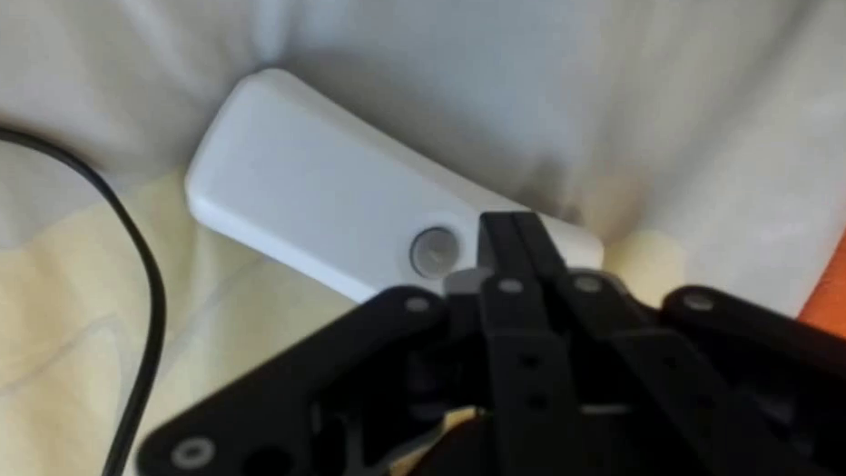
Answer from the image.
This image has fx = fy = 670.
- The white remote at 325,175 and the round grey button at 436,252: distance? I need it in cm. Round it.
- Around 4 centimeters
